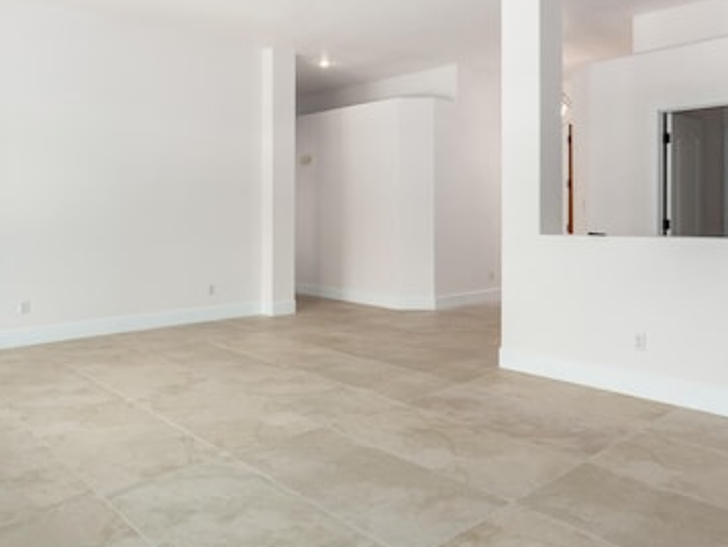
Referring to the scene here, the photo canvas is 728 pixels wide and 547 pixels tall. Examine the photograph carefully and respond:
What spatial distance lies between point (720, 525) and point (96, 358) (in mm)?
4427

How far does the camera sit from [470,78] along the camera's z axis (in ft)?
26.2

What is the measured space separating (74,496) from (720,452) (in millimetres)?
3091

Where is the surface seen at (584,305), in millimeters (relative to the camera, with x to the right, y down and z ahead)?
(1553, 208, 4468)

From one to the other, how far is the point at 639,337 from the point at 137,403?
328cm

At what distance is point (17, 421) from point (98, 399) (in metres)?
0.52

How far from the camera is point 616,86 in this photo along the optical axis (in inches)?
232

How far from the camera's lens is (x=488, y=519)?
2558mm

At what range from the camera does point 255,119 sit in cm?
700

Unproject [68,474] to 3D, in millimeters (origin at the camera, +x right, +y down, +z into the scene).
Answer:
(-1363, 912, 2960)

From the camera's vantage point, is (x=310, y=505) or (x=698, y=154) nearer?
(x=310, y=505)

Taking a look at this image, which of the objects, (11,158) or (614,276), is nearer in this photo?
(614,276)

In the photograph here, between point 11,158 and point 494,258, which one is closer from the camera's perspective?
point 11,158

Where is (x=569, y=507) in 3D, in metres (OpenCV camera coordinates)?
(0.84, 0.94, 2.68)

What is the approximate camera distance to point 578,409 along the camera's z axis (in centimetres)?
396

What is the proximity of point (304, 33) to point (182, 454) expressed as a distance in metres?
4.60

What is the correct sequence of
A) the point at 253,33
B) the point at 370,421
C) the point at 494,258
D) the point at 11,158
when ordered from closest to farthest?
the point at 370,421 → the point at 11,158 → the point at 253,33 → the point at 494,258

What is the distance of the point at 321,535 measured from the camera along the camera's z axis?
2.44m

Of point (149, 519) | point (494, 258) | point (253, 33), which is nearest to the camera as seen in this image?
point (149, 519)

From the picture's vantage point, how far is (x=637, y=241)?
4.18 m

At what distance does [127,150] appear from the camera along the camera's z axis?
238 inches

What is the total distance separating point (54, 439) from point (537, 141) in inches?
143

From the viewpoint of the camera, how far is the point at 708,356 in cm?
393
